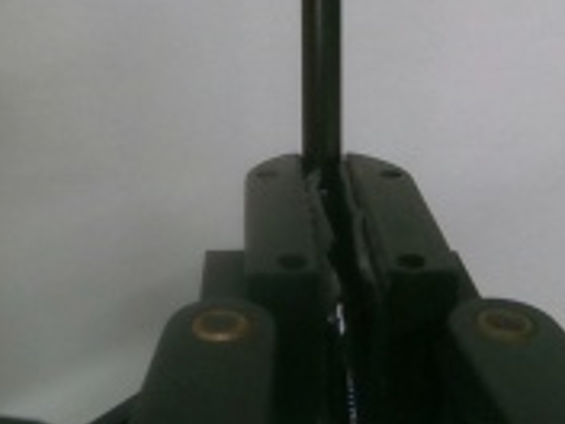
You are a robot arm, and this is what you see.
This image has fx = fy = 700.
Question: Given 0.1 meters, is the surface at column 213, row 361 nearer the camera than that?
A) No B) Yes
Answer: B)

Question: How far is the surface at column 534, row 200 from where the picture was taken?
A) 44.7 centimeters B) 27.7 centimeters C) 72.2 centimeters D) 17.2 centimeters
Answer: D)

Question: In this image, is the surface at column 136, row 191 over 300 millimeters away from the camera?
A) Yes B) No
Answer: B)

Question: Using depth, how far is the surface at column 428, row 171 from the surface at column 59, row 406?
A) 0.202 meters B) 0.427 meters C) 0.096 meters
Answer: C)

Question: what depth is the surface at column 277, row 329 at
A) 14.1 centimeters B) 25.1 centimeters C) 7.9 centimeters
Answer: C)

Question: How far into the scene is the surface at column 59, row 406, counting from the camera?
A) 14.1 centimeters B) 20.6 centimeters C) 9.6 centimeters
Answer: A)

